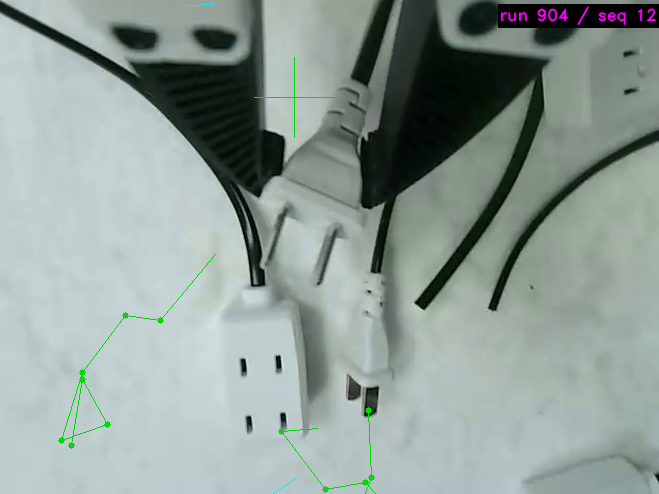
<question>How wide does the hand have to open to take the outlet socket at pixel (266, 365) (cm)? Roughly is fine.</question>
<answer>3 cm</answer>
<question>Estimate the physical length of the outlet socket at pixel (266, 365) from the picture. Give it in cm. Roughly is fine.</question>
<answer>5 cm</answer>
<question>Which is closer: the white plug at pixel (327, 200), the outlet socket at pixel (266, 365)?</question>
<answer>the white plug</answer>
